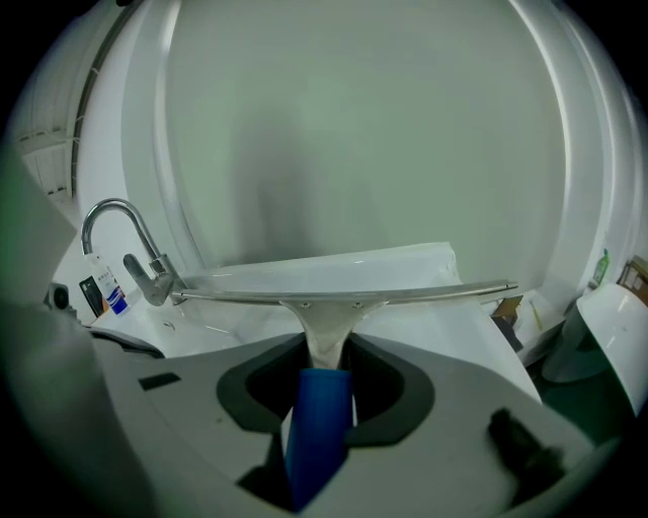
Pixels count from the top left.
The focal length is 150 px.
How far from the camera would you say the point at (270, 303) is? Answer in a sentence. The camera depth at the point at (270, 303) is 128 millimetres.
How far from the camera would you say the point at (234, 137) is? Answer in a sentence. The camera depth at the point at (234, 137) is 329 millimetres.
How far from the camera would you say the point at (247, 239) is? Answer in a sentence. The camera depth at the point at (247, 239) is 466 millimetres.
